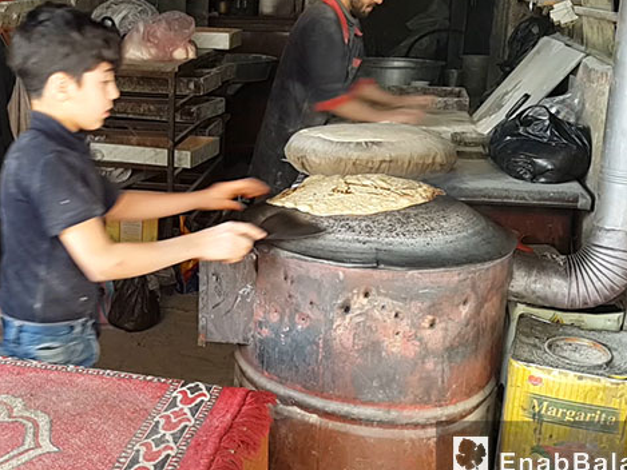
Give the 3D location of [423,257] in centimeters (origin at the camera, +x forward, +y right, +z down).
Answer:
(240, 32, 6)

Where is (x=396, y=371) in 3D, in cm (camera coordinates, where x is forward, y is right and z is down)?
(245, 24, 41)

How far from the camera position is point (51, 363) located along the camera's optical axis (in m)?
2.07

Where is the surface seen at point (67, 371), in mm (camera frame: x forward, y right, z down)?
(2026, -631, 353)

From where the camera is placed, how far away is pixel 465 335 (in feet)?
8.24

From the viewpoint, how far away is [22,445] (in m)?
1.74

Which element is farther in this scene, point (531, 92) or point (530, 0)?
point (530, 0)

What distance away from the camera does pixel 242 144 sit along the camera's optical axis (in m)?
8.09

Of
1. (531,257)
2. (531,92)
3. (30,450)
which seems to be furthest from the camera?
(531,92)

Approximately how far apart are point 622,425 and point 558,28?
10.1ft

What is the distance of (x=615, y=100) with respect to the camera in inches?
111

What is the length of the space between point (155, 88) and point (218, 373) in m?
1.84

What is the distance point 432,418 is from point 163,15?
386cm

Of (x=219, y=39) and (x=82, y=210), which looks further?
(x=219, y=39)

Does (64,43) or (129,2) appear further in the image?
(129,2)

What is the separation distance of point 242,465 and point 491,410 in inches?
49.9

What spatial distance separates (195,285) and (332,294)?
3215 mm

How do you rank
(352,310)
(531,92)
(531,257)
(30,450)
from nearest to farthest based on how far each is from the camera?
1. (30,450)
2. (352,310)
3. (531,257)
4. (531,92)

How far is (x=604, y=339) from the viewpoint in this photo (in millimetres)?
2998

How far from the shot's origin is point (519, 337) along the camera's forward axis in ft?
9.63

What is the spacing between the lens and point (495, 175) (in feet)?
11.8

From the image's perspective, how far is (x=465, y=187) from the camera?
3360 millimetres

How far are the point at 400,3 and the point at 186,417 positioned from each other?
29.1 ft
